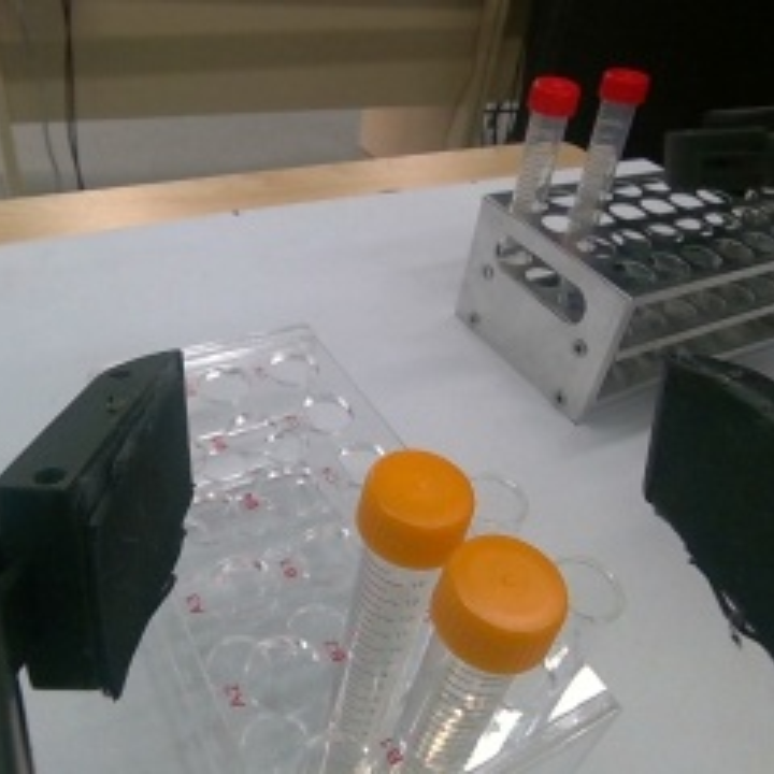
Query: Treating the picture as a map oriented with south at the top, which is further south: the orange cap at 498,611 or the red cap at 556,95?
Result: The red cap
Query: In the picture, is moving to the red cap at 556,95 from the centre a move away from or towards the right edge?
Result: Towards
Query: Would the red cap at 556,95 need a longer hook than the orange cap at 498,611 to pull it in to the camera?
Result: Yes
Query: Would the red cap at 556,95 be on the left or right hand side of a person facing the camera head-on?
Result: Left
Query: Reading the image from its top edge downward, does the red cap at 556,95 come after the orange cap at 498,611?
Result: No
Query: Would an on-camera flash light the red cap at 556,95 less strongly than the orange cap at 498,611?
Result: Yes
